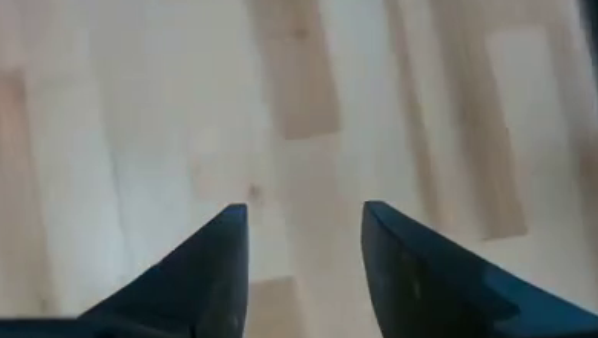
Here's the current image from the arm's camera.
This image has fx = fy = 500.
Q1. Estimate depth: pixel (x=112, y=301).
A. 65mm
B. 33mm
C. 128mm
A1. A. 65mm

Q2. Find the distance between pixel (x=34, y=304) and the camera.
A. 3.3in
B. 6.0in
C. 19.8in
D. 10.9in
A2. D. 10.9in

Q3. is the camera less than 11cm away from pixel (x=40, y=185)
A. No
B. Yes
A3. A. No

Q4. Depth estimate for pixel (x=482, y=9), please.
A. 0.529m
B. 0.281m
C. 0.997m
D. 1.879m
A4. B. 0.281m

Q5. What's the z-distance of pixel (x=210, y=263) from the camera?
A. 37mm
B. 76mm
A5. B. 76mm

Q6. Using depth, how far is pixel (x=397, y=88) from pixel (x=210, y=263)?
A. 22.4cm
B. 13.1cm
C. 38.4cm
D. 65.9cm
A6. A. 22.4cm

